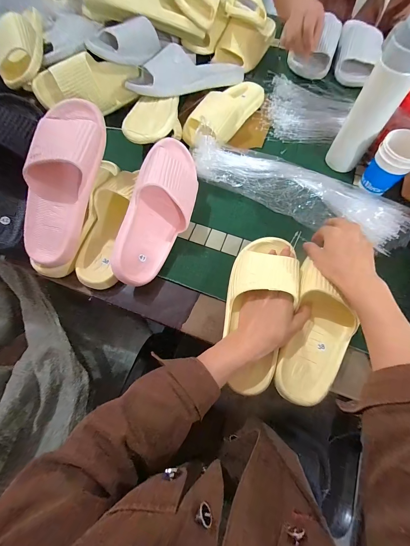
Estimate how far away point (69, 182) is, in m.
0.34
